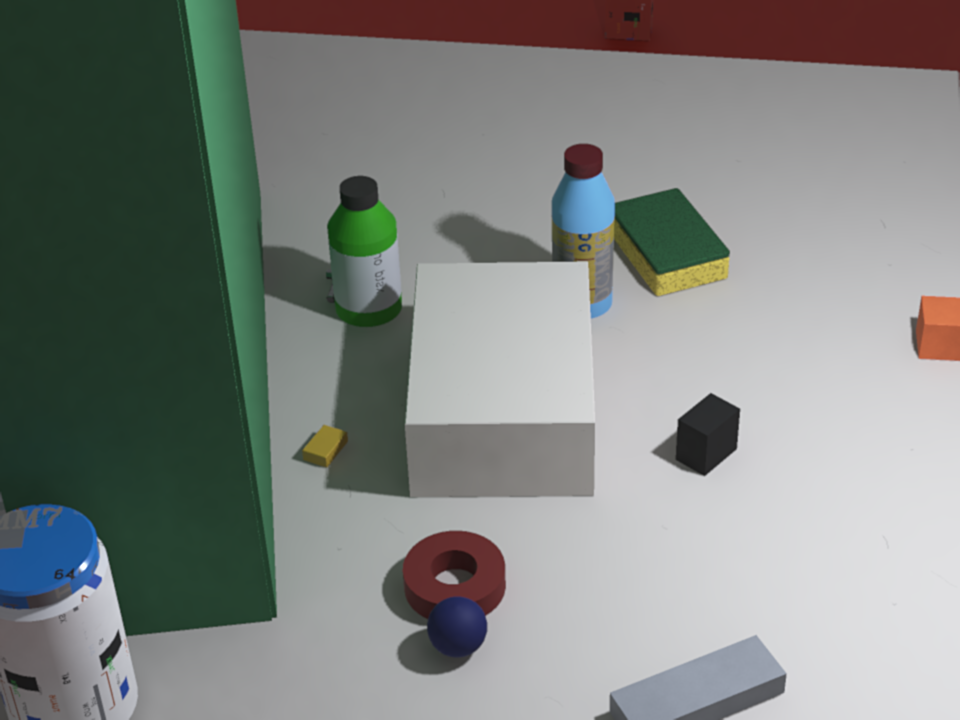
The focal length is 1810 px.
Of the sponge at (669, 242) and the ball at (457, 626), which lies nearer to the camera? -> Closer: the ball
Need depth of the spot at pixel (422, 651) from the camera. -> It's about 120 cm away.
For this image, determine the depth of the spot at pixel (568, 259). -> Estimated at 143 cm.
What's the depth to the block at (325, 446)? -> It's about 134 cm away.
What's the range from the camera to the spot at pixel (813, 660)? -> 119 cm, roughly.
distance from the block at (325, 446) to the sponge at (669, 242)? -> The distance is about 35 cm.
